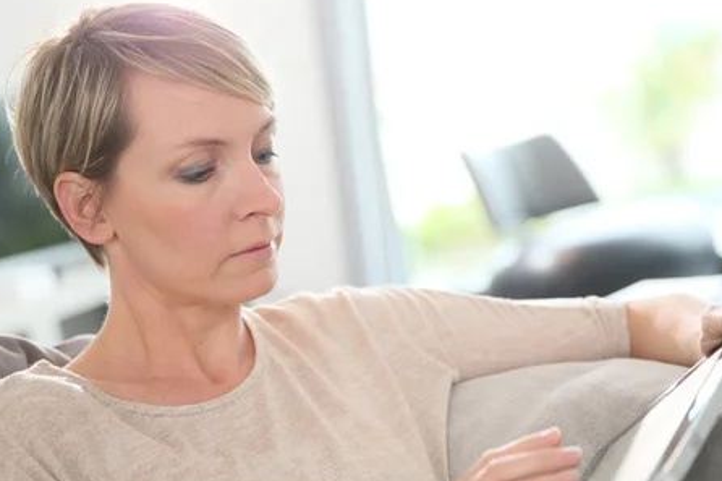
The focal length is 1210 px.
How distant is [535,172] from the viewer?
3.98 metres

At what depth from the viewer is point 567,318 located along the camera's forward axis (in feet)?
4.73

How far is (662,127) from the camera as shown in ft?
12.5

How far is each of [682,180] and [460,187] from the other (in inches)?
29.4

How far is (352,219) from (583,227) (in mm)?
777

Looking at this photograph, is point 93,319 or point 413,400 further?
point 93,319

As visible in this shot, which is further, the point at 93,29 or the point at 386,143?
the point at 386,143

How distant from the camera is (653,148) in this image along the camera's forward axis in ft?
12.6

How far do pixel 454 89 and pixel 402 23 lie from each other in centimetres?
29

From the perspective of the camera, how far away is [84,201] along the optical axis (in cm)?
131

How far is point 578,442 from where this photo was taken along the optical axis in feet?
4.05

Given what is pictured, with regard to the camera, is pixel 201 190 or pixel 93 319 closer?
pixel 201 190

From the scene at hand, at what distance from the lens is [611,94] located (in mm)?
3880

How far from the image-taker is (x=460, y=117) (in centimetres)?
405

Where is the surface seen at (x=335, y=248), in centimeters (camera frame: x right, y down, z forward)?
(-9, 3, 416)

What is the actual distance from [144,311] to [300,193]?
281 centimetres

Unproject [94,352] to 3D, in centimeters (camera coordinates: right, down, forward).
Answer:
(-28, 12, 131)

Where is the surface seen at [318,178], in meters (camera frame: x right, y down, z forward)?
(-0.15, -0.21, 4.12)

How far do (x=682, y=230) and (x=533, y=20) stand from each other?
2.73 ft

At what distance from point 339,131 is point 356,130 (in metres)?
0.06

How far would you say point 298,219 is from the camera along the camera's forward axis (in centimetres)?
414
